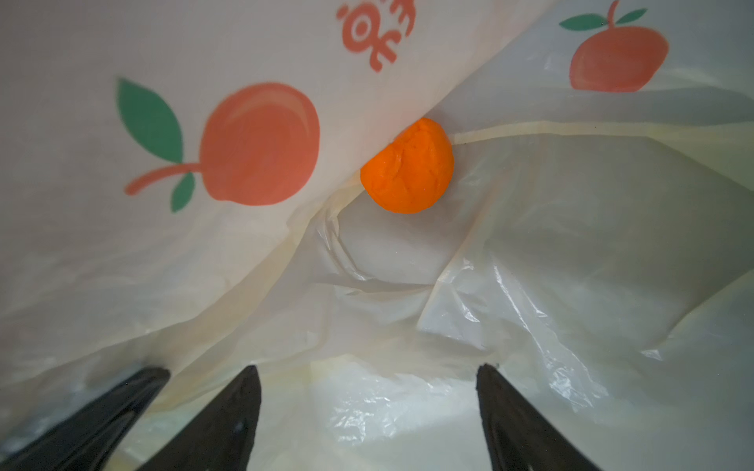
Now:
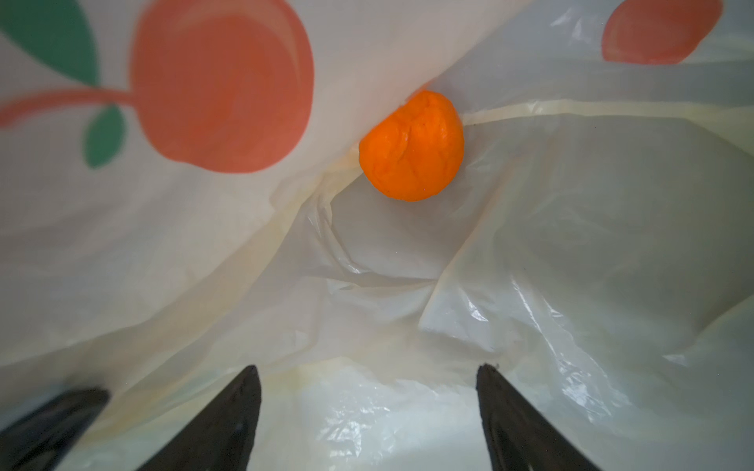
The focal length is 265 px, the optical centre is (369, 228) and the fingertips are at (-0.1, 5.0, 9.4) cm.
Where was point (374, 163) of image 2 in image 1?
[372, 181]
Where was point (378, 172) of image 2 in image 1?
[376, 189]
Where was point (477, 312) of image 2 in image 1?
[470, 314]
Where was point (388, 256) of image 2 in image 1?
[389, 264]
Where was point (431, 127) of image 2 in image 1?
[421, 148]
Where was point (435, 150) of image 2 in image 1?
[426, 168]
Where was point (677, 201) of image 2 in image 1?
[646, 209]
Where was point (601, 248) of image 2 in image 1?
[580, 253]
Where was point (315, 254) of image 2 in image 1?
[324, 263]
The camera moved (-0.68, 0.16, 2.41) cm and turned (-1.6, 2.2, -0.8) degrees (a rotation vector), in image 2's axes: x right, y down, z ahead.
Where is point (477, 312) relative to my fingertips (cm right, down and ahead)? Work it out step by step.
In image 1: (470, 314)
Lens distortion: small
Without the rotation = (470, 314) rotated by (1.6, -2.2, 0.8) degrees = (457, 306)
Disparity in x = 457 − 477 = -20 px
Pixels from centre = 457 − 369 = 88 px
Depth = (focal length × move right − pixels from centre × move ahead) / disparity = (265 × (-0.68) − 88 × 2.41) / (-20) = (-180.2 − 212.08) / (-20) = -392.28 / (-20) = 19.6 cm
Right of the camera ≈ 8.0 cm
Down from the camera ≈ 5.9 cm
Offset = (right, down, depth) − fingertips = (8.0, 5.9, 19.6) − (-0.1, 5.0, 9.4) = (8.1, 0.9, 10.2) cm
Between the fingers? no
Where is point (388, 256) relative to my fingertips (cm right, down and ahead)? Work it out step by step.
In image 1: (389, 264)
Lens distortion: small, but non-square pixels can throw off triangulation
Depth by eye ≈ 22.5 cm
Right of the camera ≈ 1.7 cm
Down from the camera ≈ 2.2 cm
Offset = (right, down, depth) − fingertips = (1.7, 2.2, 22.5) − (-0.1, 5.0, 9.4) = (1.8, -2.8, 13.1) cm
Between the fingers? no
